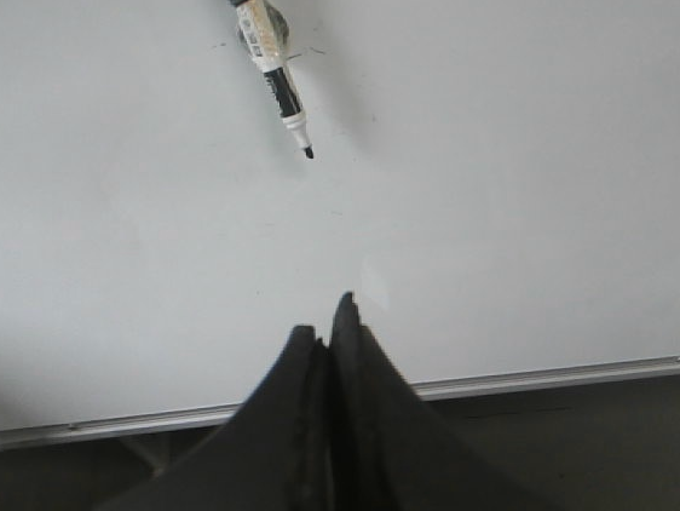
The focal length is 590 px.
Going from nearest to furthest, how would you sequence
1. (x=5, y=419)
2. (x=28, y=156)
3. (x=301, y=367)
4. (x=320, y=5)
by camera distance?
1. (x=301, y=367)
2. (x=320, y=5)
3. (x=28, y=156)
4. (x=5, y=419)

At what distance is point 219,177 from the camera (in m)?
0.39

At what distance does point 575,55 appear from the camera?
36.9cm

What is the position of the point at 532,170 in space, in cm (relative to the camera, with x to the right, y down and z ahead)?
(13.1, -5.8, 40.4)

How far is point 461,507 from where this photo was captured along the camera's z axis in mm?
63

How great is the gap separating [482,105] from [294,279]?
0.18 m

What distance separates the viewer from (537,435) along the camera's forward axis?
1.16 m

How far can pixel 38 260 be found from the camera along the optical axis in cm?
40.6

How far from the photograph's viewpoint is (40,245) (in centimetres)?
40.1

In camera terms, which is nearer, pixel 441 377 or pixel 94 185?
pixel 94 185

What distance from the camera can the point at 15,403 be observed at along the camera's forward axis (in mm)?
460

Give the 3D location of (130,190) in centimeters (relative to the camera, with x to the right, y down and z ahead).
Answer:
(-13.8, -4.3, 38.7)

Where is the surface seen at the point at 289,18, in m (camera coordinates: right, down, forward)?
(-0.030, -0.139, 0.345)

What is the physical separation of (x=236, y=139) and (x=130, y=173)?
0.239ft

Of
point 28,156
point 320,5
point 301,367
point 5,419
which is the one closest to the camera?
point 301,367

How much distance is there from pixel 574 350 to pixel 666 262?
0.10 meters

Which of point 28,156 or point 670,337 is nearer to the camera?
point 28,156

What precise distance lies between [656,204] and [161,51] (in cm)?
34.8

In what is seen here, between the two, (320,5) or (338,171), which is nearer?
(320,5)

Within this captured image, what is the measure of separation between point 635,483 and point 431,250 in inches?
36.40

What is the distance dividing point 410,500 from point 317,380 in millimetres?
43

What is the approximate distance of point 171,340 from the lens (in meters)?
0.45

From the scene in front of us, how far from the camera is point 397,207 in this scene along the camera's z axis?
0.41 metres
